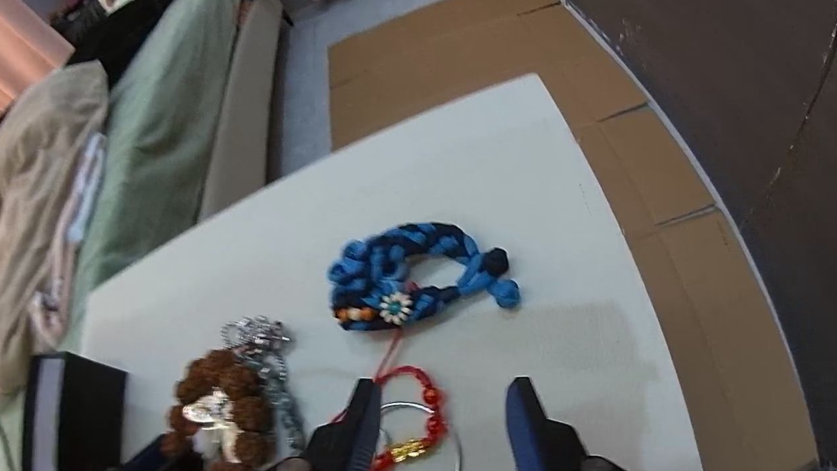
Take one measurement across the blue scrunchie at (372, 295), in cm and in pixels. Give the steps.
Real size ≈ 8.1 cm
Opposite edges: (331, 288), (507, 257)
Apparent size = √((507 - 331)² + (288 - 257)²) = 179 px
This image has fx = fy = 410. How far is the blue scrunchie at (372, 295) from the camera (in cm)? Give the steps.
Depth = focal length · real size / apparent size = 410 · 8.1 / 179 = 18.6 cm
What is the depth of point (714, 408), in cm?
48.7
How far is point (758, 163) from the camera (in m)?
0.439
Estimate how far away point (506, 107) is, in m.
0.211
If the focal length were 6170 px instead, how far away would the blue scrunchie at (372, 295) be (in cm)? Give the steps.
Depth = focal length · real size / apparent size = 6170 · 8.1 / 179 = 279.2 cm
